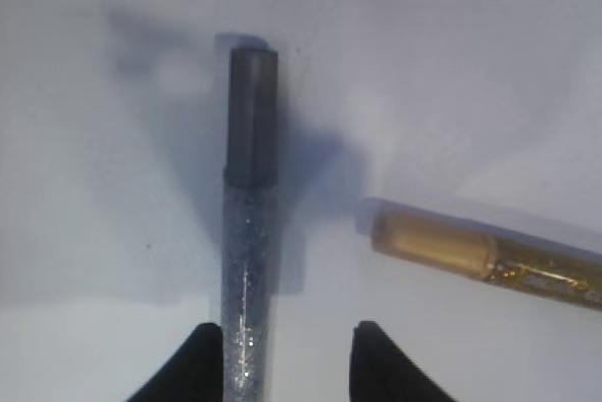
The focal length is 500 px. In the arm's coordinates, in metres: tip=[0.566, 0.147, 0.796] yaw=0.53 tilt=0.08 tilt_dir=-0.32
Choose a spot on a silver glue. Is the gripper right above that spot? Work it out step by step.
Silver glue: pixel (246, 305)
Going straight down, the gripper lands at: (281, 290)
Error right in the image ≈ -0.010 m
Error up in the image ≈ 0.000 m
Image right, in the arm's axes = (cos(yaw), sin(yaw)) = (cos(0.53), sin(0.53)) = (0.863, 0.506)
Image up, in the arm's axes = (-sin(yaw), cos(yaw)) = (-0.506, 0.863)
Move = error right · image right + error up · image up = -0.010 · (0.863, 0.506) + 0.000 · (-0.506, 0.863) = (-0.009, -0.005) m
New position = tip + move = (0.566, 0.147) + (-0.009, -0.005) = (0.557, 0.142) m
Length of the move = √((-0.009)² + (-0.005)²) = 0.010 m
Lined up (within 0.02 m)? 0.010 < 0.02, so yes
